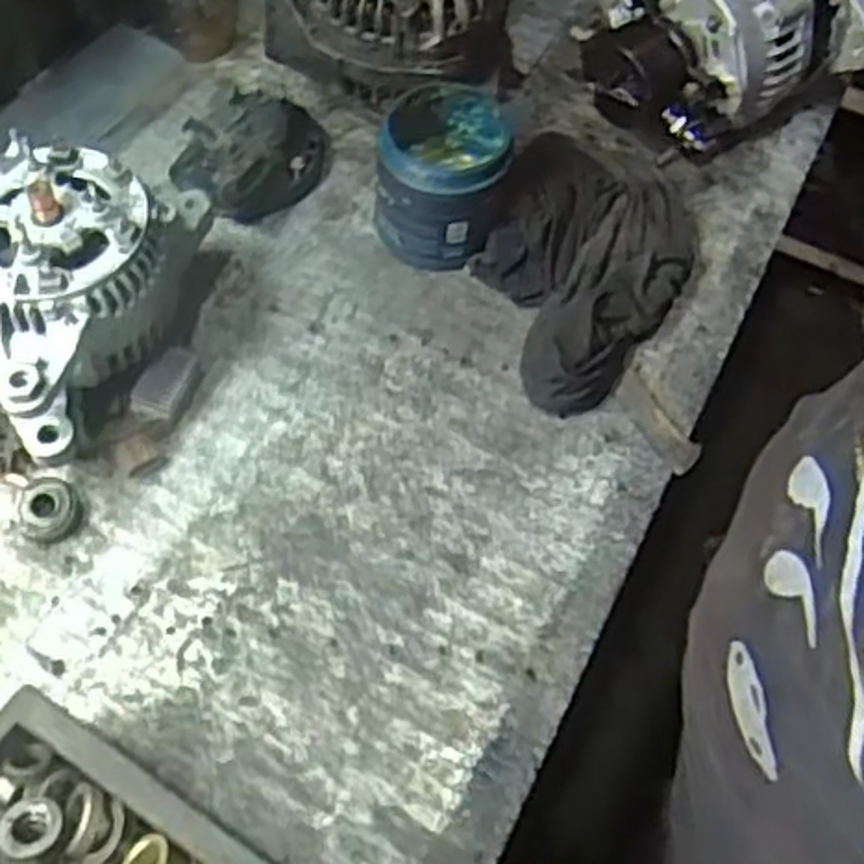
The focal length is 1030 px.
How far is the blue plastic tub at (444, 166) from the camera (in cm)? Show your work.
Edge pixels: (443, 83), (443, 272)
Real size ≈ 13.4 cm
Size in the image = 272 - 83 = 189 px
Depth = focal length × real size / size in the image = 1030 × 13.4 / 189 = 73.0 cm
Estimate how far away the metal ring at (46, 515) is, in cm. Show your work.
Edge pixels: (48, 476), (48, 545)
Real size ≈ 4.2 cm
Size in the image = 545 - 476 = 69 px
Depth = focal length × real size / size in the image = 1030 × 4.2 / 69 = 62.7 cm
